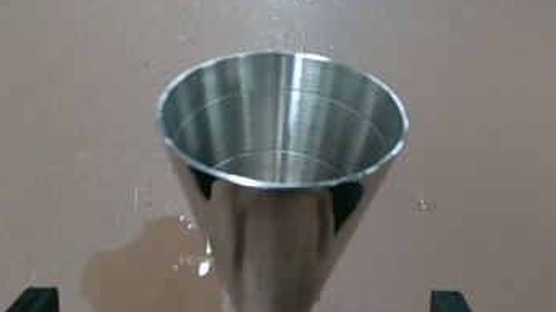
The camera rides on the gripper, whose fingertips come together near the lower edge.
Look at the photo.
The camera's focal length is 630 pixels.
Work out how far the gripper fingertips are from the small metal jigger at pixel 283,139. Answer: The gap is 51 millimeters.
